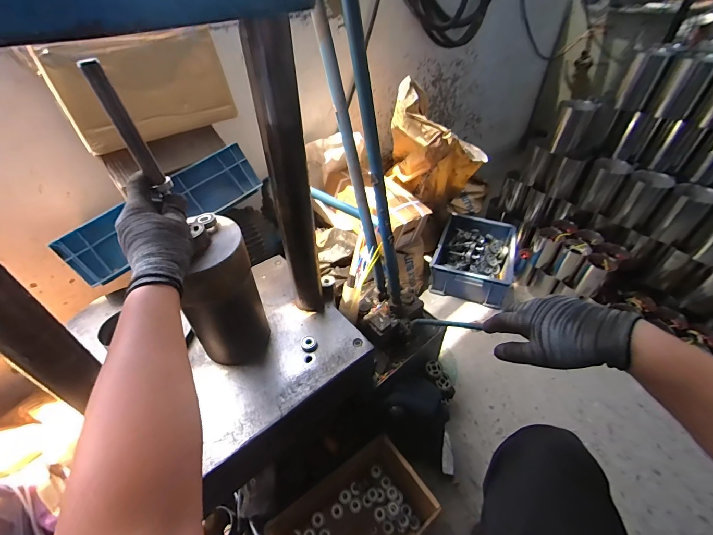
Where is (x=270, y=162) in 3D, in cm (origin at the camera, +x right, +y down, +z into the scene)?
(-13.4, -16.2, 50.9)

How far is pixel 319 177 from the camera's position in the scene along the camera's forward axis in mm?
1254

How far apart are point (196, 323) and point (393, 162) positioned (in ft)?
3.618

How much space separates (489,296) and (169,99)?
3.703 ft

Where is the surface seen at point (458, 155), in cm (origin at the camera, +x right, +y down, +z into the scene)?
(35.2, -38.4, 112.8)

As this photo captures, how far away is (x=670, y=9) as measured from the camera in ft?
4.303

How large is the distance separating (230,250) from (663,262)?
4.610 ft

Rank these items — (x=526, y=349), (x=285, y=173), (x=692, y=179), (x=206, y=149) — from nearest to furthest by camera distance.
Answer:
1. (x=526, y=349)
2. (x=285, y=173)
3. (x=206, y=149)
4. (x=692, y=179)

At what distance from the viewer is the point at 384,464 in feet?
2.758

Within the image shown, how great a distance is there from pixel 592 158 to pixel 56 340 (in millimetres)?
1451

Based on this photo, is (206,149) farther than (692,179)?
No

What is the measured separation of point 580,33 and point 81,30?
2.253 metres

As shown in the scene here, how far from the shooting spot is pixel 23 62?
619 millimetres

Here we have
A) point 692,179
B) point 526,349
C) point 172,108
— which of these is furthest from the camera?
point 692,179

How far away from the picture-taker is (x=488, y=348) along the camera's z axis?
1.064 meters

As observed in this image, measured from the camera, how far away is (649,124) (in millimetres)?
1023

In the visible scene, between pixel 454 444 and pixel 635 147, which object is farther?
pixel 635 147

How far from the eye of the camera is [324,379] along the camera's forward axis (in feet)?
1.994

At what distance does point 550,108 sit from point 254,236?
1.986m

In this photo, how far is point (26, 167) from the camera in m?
0.749

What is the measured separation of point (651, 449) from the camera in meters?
0.874

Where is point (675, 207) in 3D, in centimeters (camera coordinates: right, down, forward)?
(96.6, -18.1, 99.5)

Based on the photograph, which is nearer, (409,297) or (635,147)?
(409,297)
